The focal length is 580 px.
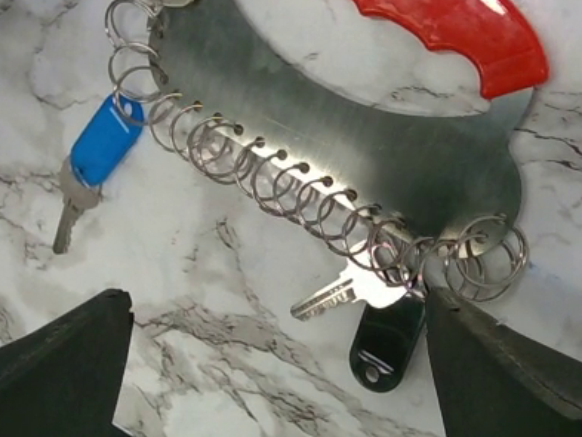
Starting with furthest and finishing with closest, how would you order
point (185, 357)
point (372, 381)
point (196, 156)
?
point (185, 357) → point (196, 156) → point (372, 381)

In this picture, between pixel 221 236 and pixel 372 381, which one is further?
pixel 221 236

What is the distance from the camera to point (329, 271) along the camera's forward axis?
21.8cm

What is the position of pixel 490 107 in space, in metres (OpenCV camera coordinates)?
(0.061, -0.034, 0.178)

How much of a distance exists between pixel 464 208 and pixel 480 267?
2.0 centimetres

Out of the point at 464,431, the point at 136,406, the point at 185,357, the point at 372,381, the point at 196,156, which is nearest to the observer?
the point at 464,431

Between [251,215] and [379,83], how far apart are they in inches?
2.82

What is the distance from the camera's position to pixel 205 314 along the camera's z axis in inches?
9.85

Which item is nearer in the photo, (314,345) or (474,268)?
(474,268)

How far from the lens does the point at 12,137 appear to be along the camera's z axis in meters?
0.282

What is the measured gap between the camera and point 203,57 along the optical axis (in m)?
0.221

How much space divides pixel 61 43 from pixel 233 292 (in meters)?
0.132

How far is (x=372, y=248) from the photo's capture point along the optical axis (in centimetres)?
20.6

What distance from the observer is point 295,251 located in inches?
8.76

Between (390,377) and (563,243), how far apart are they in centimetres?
7.5

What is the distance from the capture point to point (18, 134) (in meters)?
0.280

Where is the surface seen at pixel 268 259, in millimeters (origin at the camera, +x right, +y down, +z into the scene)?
(-9, 16, 229)

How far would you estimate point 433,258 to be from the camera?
0.644 ft

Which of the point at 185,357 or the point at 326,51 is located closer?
the point at 326,51

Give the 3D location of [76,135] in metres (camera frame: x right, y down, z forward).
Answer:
(-0.096, -0.037, 0.262)

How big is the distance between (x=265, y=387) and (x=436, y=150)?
4.82 inches

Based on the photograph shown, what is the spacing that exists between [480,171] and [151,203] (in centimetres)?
13.8

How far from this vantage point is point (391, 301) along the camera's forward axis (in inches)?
8.03
